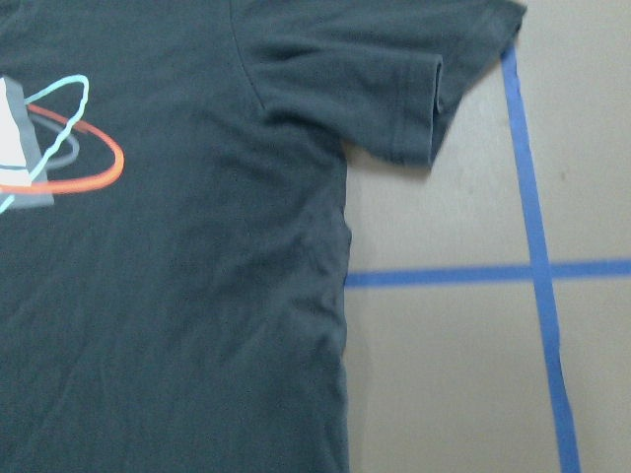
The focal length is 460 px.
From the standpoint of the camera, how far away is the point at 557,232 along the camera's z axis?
26.9cm

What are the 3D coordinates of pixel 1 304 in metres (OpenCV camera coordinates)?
(-0.212, 0.047, 0.306)

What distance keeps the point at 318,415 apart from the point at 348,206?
0.417 ft

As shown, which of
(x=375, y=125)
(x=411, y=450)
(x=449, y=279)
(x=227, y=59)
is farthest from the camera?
(x=227, y=59)

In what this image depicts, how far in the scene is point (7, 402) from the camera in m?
0.285

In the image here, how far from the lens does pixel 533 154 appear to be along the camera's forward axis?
28.5 centimetres

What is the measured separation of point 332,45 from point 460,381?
0.795 feet

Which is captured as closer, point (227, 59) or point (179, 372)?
point (179, 372)

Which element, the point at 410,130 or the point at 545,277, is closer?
the point at 545,277

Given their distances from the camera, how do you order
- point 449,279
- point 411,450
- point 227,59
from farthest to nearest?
point 227,59, point 449,279, point 411,450

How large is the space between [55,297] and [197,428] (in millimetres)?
132

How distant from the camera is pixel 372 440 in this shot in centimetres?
25.2

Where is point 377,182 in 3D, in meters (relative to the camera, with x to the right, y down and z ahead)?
(0.039, -0.034, 0.296)

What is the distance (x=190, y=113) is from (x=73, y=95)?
0.103 metres

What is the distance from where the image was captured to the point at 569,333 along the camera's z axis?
0.825 feet

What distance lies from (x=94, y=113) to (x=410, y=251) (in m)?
0.257

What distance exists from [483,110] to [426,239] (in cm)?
9.6

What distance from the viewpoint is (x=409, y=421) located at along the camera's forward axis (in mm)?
251

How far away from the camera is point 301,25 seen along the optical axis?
1.119 feet

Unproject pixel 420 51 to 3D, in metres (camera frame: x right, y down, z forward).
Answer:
(0.072, -0.128, 0.318)

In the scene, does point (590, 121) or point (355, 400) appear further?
point (590, 121)

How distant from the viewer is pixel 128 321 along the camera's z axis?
288 mm

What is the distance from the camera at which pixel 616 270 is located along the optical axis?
0.257 m
